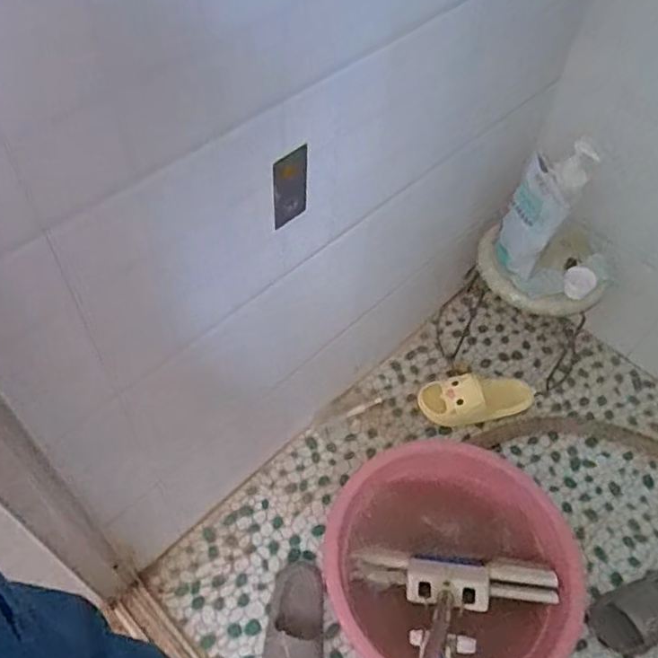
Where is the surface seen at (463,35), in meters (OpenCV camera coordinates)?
(0.194, -0.425, 0.892)

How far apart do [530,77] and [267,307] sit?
677 millimetres

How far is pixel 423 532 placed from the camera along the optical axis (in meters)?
1.186

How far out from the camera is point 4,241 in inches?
20.56

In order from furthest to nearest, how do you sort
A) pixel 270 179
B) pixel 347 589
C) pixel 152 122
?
1. pixel 347 589
2. pixel 270 179
3. pixel 152 122

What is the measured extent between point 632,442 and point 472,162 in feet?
2.467

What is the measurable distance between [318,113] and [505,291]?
0.698 m

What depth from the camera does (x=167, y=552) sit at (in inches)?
47.76

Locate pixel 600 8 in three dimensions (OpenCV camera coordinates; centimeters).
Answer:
(52.0, -61.4, 119.0)

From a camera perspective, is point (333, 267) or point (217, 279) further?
point (333, 267)

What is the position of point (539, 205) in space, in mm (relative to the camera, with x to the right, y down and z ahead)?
(410, -241, 1209)

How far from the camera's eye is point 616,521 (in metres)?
1.319

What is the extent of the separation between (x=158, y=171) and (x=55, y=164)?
112 millimetres

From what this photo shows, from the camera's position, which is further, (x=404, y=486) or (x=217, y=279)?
(x=404, y=486)

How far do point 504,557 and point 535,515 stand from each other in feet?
0.400

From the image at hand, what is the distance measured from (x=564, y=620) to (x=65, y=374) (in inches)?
35.88

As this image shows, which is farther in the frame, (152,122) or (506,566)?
(506,566)

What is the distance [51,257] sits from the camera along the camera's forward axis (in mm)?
567

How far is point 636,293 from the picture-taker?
1430 mm

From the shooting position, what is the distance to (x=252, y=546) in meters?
1.234

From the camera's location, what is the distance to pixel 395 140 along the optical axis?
2.982 feet

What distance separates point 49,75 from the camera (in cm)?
46.5

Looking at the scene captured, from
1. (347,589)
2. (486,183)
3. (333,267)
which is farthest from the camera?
(486,183)
